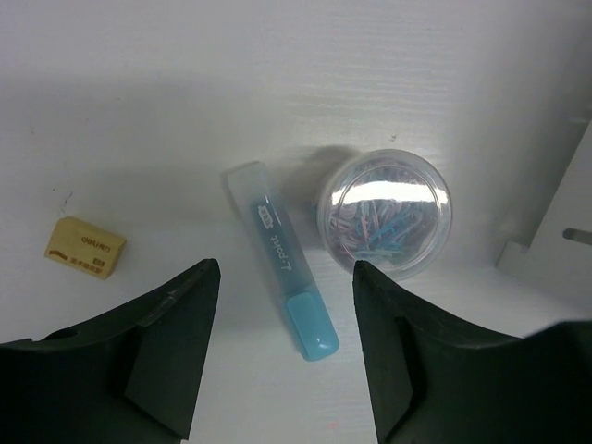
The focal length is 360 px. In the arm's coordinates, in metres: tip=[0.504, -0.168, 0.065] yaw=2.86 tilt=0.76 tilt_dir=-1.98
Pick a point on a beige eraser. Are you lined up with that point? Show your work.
Beige eraser: pixel (80, 245)
Where the gripper would land if it went straight down: (278, 246)
Error right in the image ~ -0.102 m
Error up in the image ~ 0.004 m
Image right, in the arm's axes = (cos(yaw), sin(yaw)) = (cos(2.86), sin(2.86)) = (-0.961, 0.278)
Image up, in the arm's axes = (-sin(yaw), cos(yaw)) = (-0.278, -0.961)
Move = error right * image right + error up * image up = -0.102 * (-0.961, 0.278) + 0.004 * (-0.278, -0.961) = (0.097, -0.032) m
New position = tip + move = (0.504, -0.168) + (0.097, -0.032) = (0.601, -0.200) m
Distance to move = sqrt(0.097**2 + (-0.032)**2) = 0.102 m
Lined up (within 0.02 m)? 0.102 >= 0.02, so no
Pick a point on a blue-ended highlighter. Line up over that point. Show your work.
Blue-ended highlighter: pixel (260, 203)
Where the gripper would land if it went straight down: (278, 246)
Error right in the image ~ -0.010 m
Error up in the image ~ 0.023 m
Image right, in the arm's axes = (cos(yaw), sin(yaw)) = (cos(2.86), sin(2.86)) = (-0.961, 0.278)
Image up, in the arm's axes = (-sin(yaw), cos(yaw)) = (-0.278, -0.961)
Move = error right * image right + error up * image up = -0.010 * (-0.961, 0.278) + 0.023 * (-0.278, -0.961) = (0.003, -0.025) m
New position = tip + move = (0.504, -0.168) + (0.003, -0.025) = (0.507, -0.193) m
Distance to move = sqrt(0.003**2 + (-0.025)**2) = 0.025 m
Lined up already (within 0.02 m)? 0.025 >= 0.02, so no
